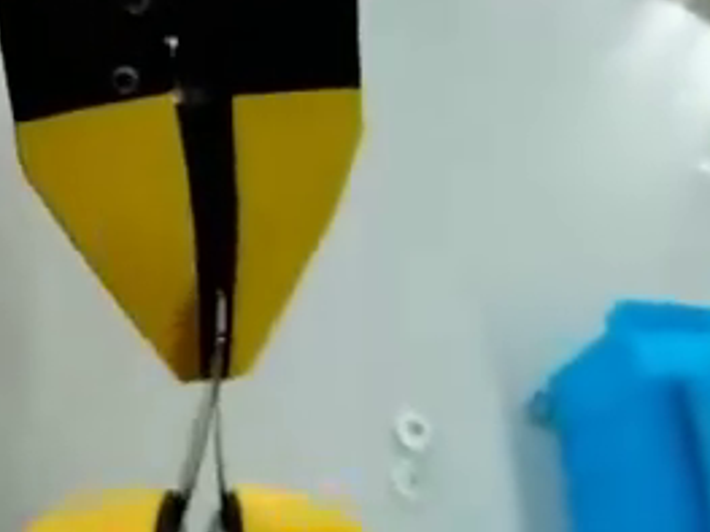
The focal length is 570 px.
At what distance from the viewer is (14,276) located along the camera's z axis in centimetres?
18.4

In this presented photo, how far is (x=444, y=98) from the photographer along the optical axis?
349 mm

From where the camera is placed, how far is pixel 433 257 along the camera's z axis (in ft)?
0.882

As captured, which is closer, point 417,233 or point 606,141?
point 417,233

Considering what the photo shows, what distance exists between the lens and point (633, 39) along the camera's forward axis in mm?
589

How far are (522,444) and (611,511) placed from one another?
0.170 ft

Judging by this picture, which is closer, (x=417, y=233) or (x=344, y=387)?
(x=344, y=387)

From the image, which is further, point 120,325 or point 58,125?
point 120,325

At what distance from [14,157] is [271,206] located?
0.192 m

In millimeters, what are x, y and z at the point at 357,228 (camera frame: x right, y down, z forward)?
(1, -17, 261)

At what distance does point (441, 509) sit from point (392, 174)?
0.164m

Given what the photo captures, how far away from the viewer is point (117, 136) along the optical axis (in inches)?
2.48

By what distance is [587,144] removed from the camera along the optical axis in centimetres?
38.9

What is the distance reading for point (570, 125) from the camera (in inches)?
15.59

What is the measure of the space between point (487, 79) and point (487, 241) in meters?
0.153

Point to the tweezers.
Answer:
(203, 449)

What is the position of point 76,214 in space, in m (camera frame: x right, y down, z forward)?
(-0.034, -0.006, 0.064)

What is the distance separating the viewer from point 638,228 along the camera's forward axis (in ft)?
1.170
